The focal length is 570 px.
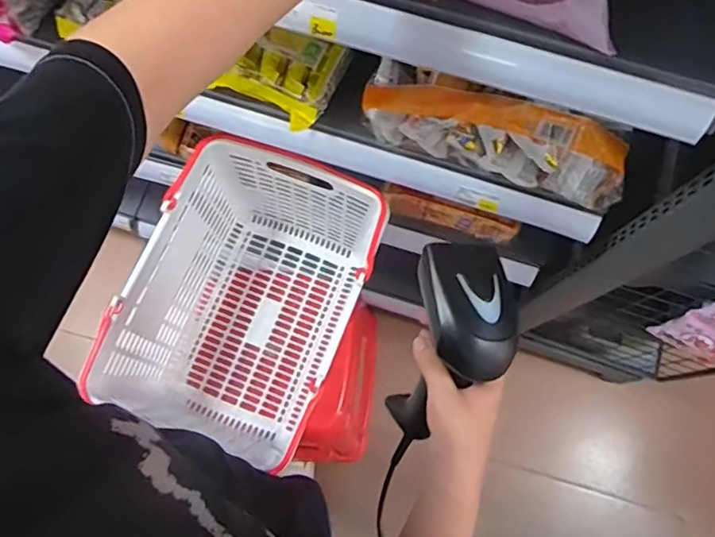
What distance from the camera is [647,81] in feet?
1.708

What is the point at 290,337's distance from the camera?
1.001m

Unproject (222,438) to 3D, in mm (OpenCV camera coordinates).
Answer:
(-206, 259, 863)

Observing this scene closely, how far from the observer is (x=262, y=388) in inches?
38.62

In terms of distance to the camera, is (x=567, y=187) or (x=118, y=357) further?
(x=118, y=357)

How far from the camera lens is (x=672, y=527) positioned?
4.570ft

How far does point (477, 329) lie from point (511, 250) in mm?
618

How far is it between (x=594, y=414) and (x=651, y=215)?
3.784 ft

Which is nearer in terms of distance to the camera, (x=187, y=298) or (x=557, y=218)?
(x=557, y=218)

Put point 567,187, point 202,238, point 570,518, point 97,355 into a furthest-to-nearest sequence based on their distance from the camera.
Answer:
1. point 570,518
2. point 202,238
3. point 97,355
4. point 567,187

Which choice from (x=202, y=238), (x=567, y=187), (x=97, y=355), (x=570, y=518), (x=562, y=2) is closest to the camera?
(x=562, y=2)

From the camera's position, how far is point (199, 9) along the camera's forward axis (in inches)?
13.46

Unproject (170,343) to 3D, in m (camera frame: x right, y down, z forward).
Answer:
(-0.314, 0.126, 0.954)

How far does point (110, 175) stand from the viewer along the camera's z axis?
0.310 m

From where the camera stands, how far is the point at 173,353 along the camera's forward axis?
3.200ft

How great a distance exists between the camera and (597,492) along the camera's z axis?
146.9cm

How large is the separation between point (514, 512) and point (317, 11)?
1.477 m

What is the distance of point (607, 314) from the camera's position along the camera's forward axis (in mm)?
1115

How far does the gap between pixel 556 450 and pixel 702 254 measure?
1.085 meters

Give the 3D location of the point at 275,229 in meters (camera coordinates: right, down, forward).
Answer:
(-0.153, -0.073, 1.054)

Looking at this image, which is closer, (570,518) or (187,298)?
(187,298)

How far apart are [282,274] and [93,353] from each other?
36.0cm
